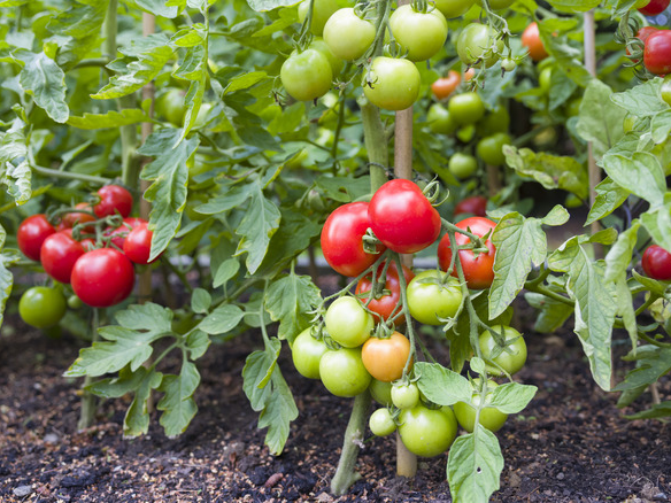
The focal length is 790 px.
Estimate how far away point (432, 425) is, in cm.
70.9
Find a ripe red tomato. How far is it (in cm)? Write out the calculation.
Location: (347, 239)
Opposite edges: (346, 275), (348, 203)
Span in pixels = √((348 − 346)² + (275 − 203)²) = 72 px
True span ≈ 6.6 cm
Distance = focal length × true span ÷ span in pixels = 790 × 6.6 ÷ 72 = 72.4 cm
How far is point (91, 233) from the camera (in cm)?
100.0
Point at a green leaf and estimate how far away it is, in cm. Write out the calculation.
Location: (166, 185)
Opposite edges: (156, 257), (170, 129)
Span in pixels = √((170 − 156)² + (257 − 129)²) = 129 px
True span ≈ 13.0 cm
Distance = focal length × true span ÷ span in pixels = 790 × 13.0 ÷ 129 = 79.6 cm
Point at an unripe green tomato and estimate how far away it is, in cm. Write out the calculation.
Location: (485, 416)
Opposite edges: (454, 411), (506, 415)
Span in pixels = √((506 − 454)² + (415 − 411)²) = 52 px
True span ≈ 4.6 cm
Distance = focal length × true span ÷ span in pixels = 790 × 4.6 ÷ 52 = 69.9 cm
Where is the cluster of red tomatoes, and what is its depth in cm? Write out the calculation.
Location: (384, 306)
Opposite edges: (391, 182), (414, 453)
Span in pixels = √((414 − 391)² + (453 − 182)²) = 272 px
True span ≈ 24.6 cm
Distance = focal length × true span ÷ span in pixels = 790 × 24.6 ÷ 272 = 71.4 cm
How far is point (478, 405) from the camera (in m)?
0.68
